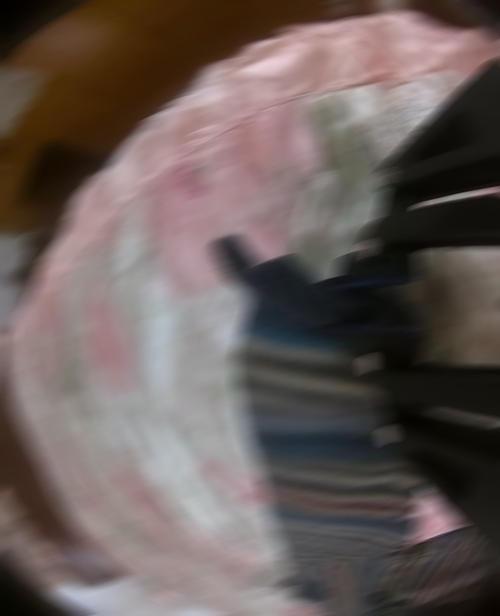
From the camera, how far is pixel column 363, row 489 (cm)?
about 14.5 centimeters
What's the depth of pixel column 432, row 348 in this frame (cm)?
about 12.7 centimeters
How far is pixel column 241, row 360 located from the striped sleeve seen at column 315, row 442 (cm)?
about 8.7 centimeters
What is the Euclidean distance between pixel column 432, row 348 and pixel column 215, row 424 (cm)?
about 18.9 centimeters
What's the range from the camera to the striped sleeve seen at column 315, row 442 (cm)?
about 15.8 centimeters
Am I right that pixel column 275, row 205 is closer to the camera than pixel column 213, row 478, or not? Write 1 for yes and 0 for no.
1
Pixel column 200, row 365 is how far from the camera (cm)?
about 19.6 centimeters
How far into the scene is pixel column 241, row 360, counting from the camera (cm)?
about 17.9 centimeters
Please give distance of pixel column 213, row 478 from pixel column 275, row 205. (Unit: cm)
about 28.3 centimeters
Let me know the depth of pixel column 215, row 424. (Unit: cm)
about 19.8 centimeters
